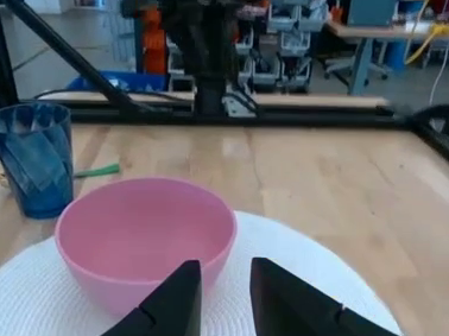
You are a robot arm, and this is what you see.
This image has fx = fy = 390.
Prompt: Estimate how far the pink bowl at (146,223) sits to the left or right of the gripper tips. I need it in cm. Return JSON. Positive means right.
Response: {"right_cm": -5.2}

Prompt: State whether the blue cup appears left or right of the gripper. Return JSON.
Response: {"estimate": "left"}

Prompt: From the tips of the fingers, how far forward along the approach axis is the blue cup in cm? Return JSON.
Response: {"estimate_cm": 30.4}

